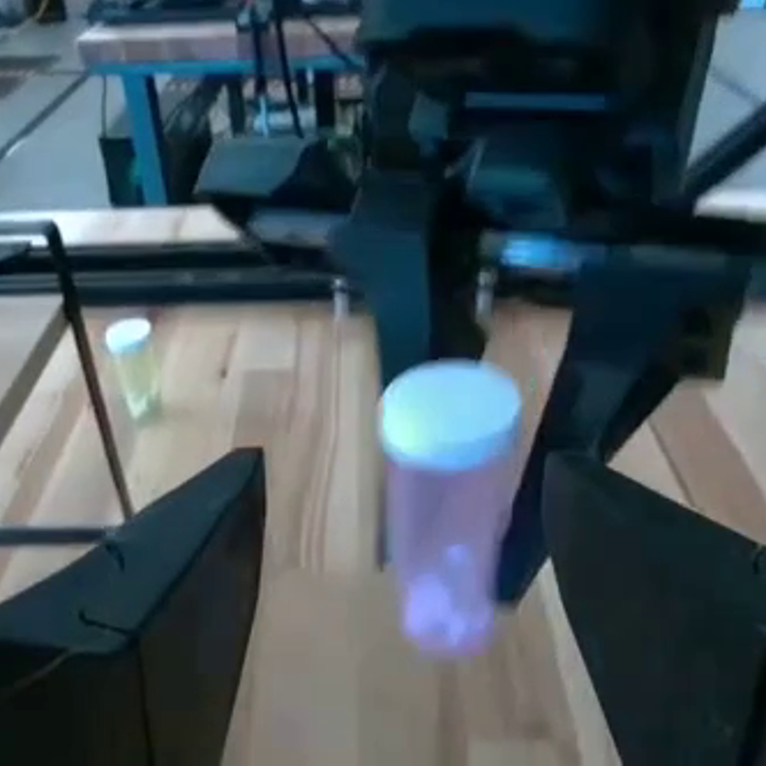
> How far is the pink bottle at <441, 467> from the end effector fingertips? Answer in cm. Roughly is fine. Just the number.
3
